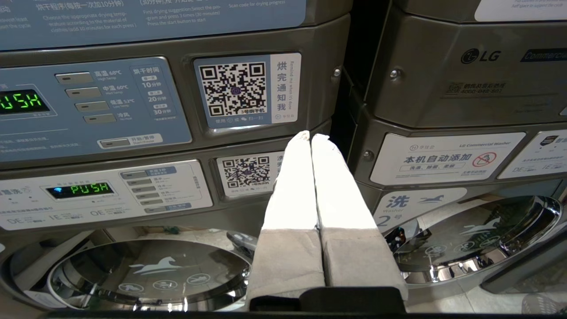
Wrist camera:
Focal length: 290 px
Question: From the camera's perspective, is 'to the right of the QR sticker at (235, 82)' a wrong description of where the green display at (20, 101) is?
Answer: yes

Question: If a vertical crop line were drawn between the QR sticker at (235, 82) and the green display at (20, 101), which side, left or right, should you keep to retain the QR sticker at (235, 82)?
Answer: right

